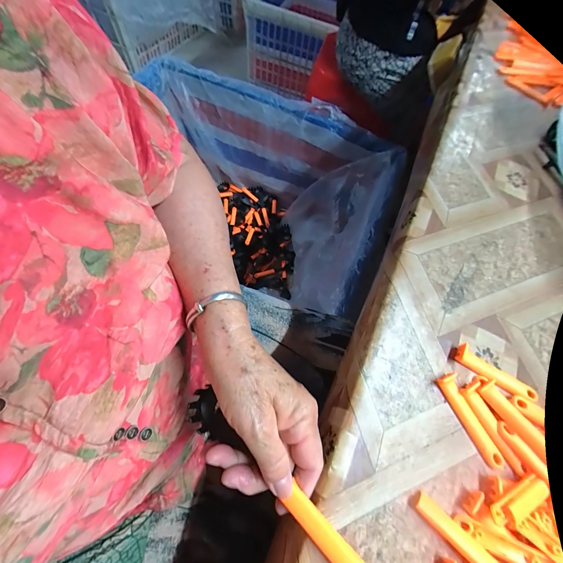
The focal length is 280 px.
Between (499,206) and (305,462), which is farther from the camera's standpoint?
(499,206)

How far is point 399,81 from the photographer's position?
694mm

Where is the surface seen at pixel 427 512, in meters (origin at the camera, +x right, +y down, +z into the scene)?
(0.107, 0.169, 0.205)

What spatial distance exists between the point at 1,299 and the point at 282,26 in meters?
1.324

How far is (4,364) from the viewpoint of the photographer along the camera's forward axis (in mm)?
148

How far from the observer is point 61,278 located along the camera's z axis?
6.81 inches

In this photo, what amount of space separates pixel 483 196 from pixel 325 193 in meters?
0.601

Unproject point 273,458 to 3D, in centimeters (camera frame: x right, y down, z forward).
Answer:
(-0.6, 12.2, 19.3)

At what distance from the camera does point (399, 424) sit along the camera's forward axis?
0.235 meters

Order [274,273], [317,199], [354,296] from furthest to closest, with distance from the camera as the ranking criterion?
1. [274,273]
2. [317,199]
3. [354,296]

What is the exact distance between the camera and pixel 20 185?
0.490 feet

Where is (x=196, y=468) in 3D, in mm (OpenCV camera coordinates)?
(-107, 236, 355)

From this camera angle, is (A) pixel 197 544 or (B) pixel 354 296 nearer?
(A) pixel 197 544

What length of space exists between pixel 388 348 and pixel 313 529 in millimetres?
149

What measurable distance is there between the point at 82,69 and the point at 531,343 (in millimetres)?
416

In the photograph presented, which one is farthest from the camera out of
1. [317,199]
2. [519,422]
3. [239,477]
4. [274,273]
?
[274,273]

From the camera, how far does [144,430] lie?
243mm

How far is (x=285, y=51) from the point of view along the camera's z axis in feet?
3.701

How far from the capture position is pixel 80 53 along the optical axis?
0.151 m

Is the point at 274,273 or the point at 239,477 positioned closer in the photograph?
the point at 239,477

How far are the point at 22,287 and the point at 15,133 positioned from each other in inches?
3.08

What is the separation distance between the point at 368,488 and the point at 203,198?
28.7 cm

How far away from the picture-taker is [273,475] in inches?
7.66
